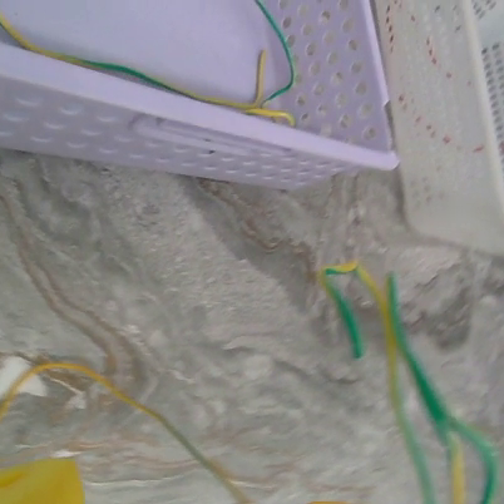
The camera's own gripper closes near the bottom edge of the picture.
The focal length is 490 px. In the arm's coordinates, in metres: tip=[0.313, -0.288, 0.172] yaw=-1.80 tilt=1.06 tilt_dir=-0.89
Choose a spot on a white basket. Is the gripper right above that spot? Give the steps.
White basket: pixel (490, 159)
Where the gripper would land: (16, 472)
Offset right in the picture: about 0.250 m
Offset up in the picture: about 0.213 m
Picture right, in the arm's axes = (cos(yaw), sin(yaw)) = (cos(-1.80), sin(-1.80)) = (-0.227, -0.974)
Picture up, in the arm's axes = (-sin(yaw), cos(yaw)) = (0.974, -0.227)
Move = offset right * picture right + offset up * picture up = 0.250 * (-0.227, -0.974) + 0.213 * (0.974, -0.227) = (0.151, -0.292) m
New position = tip + move = (0.313, -0.288) + (0.151, -0.292) = (0.464, -0.580) m
Distance to move = sqrt(0.151^2 + (-0.292)^2) = 0.329 m
Lined up (within 0.02 m)? 0.329 >= 0.02, so no
